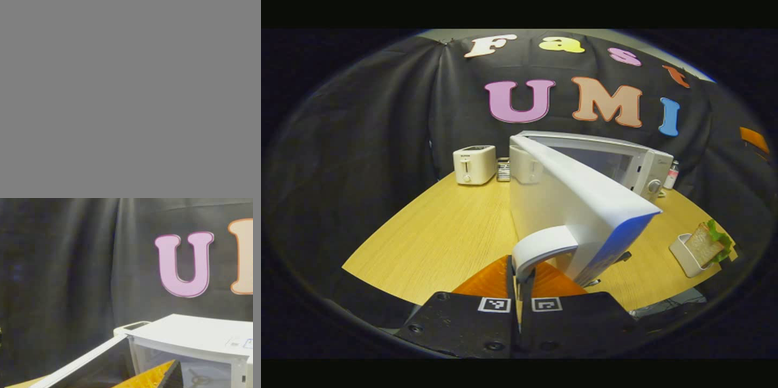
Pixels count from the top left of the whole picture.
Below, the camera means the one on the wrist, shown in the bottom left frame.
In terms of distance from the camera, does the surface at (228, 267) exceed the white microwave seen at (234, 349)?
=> yep
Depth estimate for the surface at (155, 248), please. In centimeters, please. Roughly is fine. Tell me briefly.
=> From where the picture was taken, the surface at (155, 248) is about 96 centimeters away.
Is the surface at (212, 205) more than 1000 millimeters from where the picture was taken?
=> nope
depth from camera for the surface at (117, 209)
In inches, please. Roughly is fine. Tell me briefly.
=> From where the picture was taken, the surface at (117, 209) is about 46 inches away.
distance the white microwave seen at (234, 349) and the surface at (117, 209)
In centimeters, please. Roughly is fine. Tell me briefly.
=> The white microwave seen at (234, 349) and the surface at (117, 209) are 108 centimeters apart.
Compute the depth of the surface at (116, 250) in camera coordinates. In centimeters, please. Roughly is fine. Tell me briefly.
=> From where the picture was taken, the surface at (116, 250) is about 114 centimeters away.
